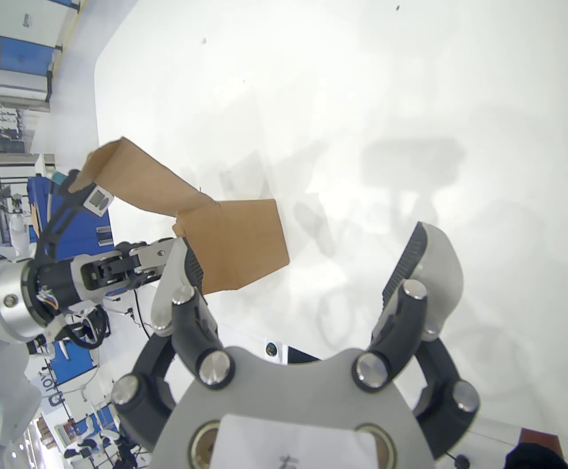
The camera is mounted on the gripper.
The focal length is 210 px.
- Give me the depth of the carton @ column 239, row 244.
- 7.9 inches
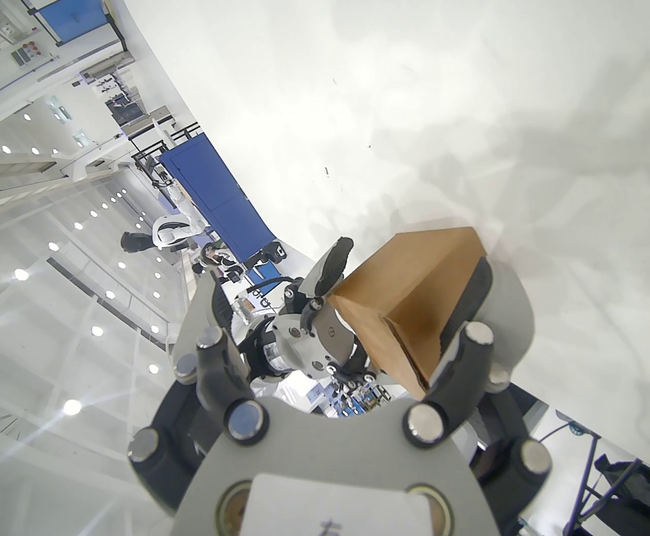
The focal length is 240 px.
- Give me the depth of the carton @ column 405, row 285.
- 5.2 inches
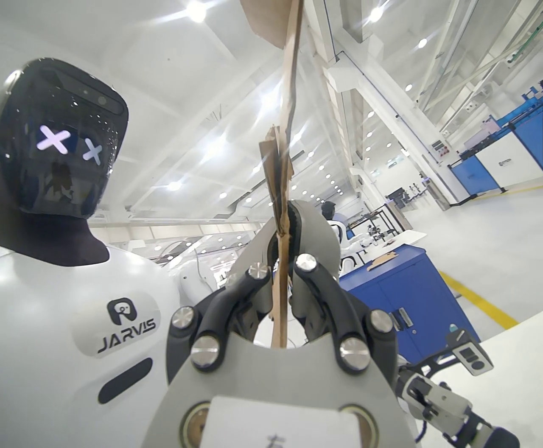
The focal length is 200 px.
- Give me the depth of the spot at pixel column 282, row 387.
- 2.1 inches
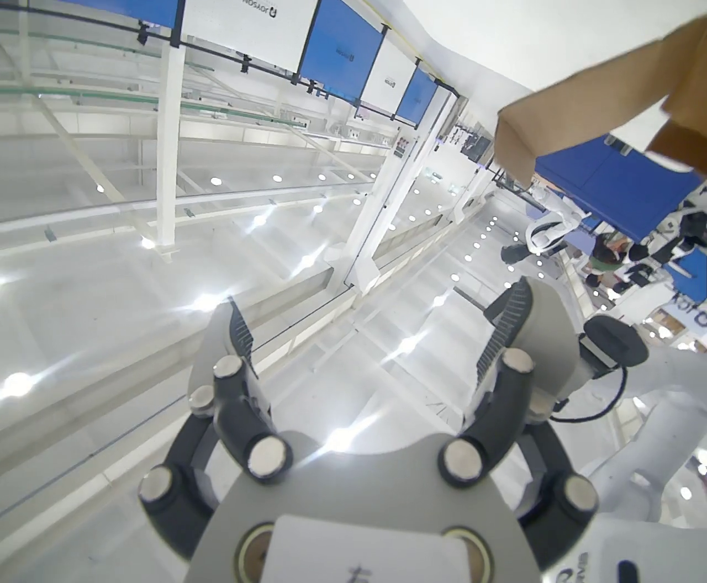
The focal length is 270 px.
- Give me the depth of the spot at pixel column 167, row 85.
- 95.1 inches
